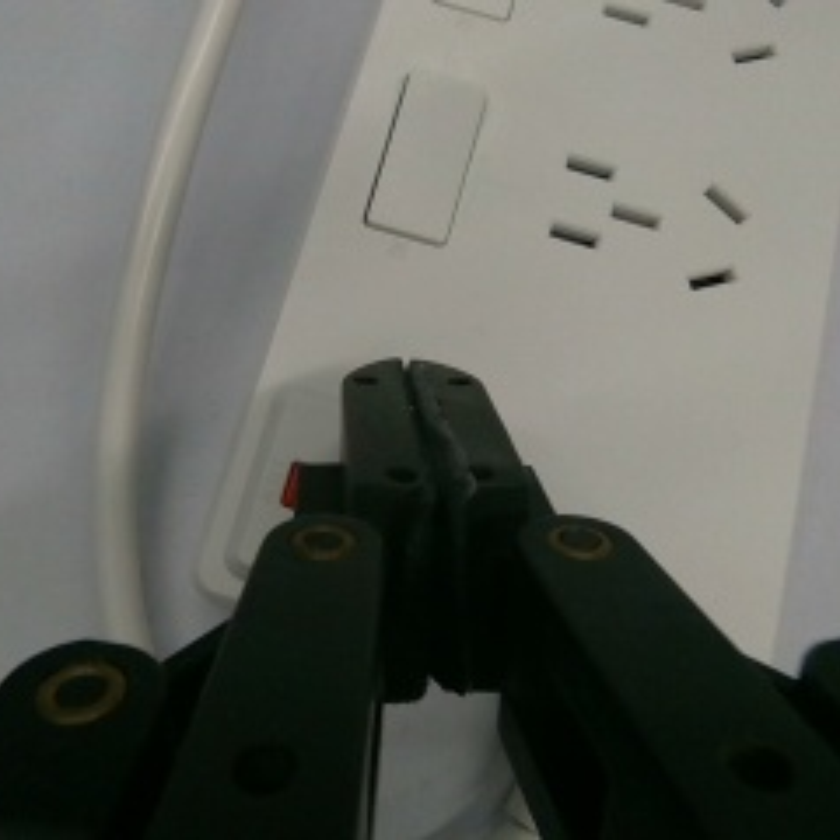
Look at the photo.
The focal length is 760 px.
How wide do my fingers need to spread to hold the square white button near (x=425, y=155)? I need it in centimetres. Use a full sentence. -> To fit around the square white button near (x=425, y=155), the fingers should spread 1.4 cm.
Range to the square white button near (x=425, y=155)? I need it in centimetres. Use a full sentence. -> Seen from the camera, the square white button near (x=425, y=155) lies at a depth of 12.4 cm.
